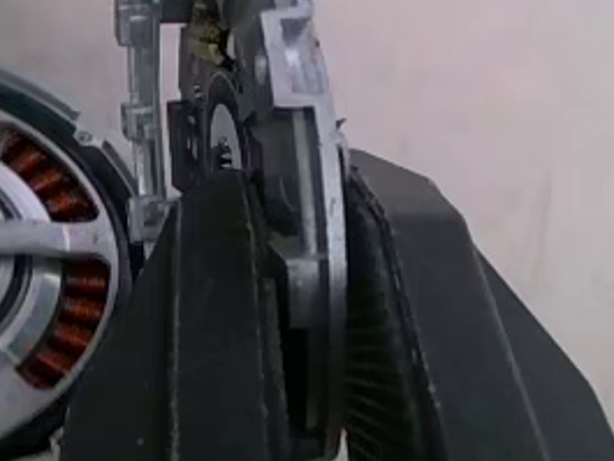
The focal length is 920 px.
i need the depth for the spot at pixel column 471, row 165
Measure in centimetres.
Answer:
About 25.0 cm.
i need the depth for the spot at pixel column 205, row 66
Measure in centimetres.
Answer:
About 12.1 cm.
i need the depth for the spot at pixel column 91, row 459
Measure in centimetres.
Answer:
About 6.2 cm.
